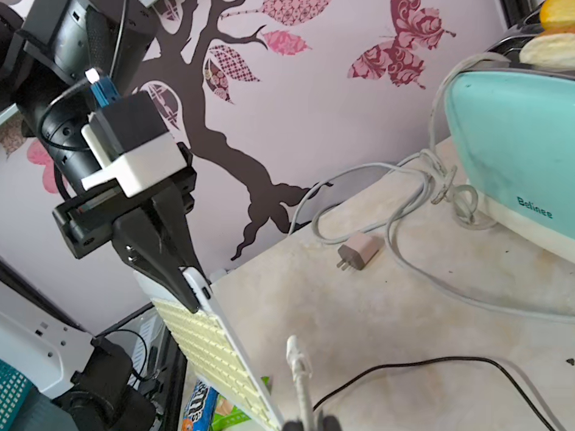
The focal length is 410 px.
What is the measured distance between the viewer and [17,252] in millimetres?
824

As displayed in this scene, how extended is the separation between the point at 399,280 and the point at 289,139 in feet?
1.103

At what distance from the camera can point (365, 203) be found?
0.707 m

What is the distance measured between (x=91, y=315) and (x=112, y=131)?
31.84 inches

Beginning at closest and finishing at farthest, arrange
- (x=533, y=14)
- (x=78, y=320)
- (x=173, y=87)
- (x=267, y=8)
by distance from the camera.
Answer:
1. (x=533, y=14)
2. (x=267, y=8)
3. (x=173, y=87)
4. (x=78, y=320)

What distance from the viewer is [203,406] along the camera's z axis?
543 mm

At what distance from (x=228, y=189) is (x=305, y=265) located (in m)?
0.224

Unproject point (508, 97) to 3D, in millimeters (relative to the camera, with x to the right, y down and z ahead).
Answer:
(202, -100, 363)

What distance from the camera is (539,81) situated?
0.331 meters

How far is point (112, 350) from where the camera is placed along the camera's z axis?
0.555 metres

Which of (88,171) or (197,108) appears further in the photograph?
(197,108)

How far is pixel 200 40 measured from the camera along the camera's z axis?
0.664m

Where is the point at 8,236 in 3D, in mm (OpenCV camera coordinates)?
(-530, 37, 805)

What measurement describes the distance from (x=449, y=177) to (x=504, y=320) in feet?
0.829

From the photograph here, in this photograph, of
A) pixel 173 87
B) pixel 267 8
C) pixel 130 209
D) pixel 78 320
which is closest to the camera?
pixel 130 209

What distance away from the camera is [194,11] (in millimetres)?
644

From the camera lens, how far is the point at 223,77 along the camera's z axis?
695mm

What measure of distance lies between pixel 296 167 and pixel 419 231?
0.284 meters

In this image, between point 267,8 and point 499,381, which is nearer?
point 499,381

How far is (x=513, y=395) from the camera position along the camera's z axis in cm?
36.2

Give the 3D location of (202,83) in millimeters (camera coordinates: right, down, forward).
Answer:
(-142, -209, 697)

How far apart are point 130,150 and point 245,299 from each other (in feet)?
1.677

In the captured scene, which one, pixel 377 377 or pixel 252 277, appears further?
pixel 252 277
